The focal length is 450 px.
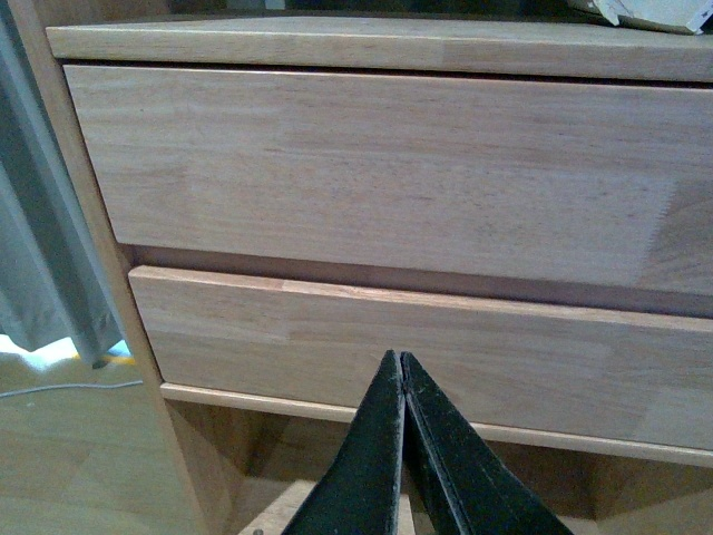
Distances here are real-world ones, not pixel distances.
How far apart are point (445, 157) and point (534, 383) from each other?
0.700ft

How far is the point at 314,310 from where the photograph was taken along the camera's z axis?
0.36m

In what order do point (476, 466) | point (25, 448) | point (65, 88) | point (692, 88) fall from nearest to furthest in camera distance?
point (476, 466) < point (692, 88) < point (65, 88) < point (25, 448)

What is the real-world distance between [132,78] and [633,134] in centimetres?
30.9

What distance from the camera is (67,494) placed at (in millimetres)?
785

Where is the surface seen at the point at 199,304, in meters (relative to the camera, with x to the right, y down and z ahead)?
(-0.133, 0.026, 0.378)

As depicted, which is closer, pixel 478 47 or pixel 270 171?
pixel 478 47

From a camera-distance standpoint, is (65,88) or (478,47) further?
(65,88)

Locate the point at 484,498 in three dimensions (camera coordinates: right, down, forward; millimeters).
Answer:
(18, 31, 61)

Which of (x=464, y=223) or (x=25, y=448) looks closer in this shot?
(x=464, y=223)

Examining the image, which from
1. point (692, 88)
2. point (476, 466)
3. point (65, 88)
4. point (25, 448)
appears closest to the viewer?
point (476, 466)

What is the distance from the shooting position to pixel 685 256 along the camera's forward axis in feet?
0.97

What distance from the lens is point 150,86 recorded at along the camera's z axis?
0.926 feet

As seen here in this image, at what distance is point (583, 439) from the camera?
1.322ft

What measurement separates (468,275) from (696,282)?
15.5cm

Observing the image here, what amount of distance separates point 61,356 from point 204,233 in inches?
39.85

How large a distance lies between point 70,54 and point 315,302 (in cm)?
23.4

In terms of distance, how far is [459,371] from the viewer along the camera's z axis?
14.91 inches

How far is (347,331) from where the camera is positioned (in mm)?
370

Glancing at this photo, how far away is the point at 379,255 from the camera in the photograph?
32.7cm

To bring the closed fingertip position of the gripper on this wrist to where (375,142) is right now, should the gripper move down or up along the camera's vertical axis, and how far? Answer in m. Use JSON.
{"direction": "up", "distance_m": 0.105}

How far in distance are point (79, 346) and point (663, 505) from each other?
1120 mm

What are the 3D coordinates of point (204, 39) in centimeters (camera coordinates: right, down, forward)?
(-9.0, -14.0, 26.3)

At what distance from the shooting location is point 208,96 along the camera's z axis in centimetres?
28.0

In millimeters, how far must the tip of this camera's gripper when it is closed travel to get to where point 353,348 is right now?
281

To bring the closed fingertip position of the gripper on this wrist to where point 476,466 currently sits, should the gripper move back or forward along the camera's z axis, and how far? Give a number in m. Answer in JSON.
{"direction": "back", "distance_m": 0.035}

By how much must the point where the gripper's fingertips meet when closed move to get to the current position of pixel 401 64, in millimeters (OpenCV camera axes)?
(17, -142, 153)
